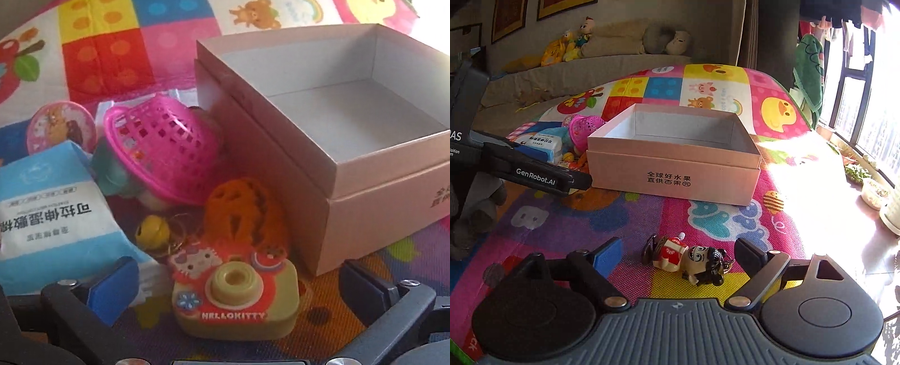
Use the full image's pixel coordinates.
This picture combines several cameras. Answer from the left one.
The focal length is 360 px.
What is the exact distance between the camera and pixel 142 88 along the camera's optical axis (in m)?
0.379

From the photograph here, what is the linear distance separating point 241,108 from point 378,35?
0.221 metres

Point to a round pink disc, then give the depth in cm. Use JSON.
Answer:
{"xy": [62, 126], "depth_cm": 24.0}

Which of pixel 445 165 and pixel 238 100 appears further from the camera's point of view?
pixel 238 100

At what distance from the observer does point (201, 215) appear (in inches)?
7.89

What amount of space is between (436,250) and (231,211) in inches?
4.80

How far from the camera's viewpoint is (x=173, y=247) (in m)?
0.183

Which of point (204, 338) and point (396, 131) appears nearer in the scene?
point (204, 338)

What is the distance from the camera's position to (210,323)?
0.451 ft

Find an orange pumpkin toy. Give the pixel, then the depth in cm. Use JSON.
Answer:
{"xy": [244, 213], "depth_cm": 17.6}

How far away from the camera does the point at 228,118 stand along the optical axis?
0.233 meters

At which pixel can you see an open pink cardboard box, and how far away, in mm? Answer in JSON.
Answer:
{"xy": [423, 172], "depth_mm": 157}

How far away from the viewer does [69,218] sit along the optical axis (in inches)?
6.07

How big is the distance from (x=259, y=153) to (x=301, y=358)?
0.109 metres

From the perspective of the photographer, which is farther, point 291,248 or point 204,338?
point 291,248

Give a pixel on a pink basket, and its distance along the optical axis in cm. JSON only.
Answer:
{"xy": [163, 148], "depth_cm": 18.6}

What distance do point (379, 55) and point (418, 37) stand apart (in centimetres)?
26.2

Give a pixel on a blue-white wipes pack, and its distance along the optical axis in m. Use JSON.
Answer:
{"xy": [55, 224], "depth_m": 0.150}

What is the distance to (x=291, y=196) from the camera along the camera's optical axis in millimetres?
173

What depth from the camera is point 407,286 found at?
0.315 ft

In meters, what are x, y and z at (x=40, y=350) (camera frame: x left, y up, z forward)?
(0.039, -0.035, 0.062)

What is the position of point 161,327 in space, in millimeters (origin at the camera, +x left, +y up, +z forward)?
(30, -68, 157)
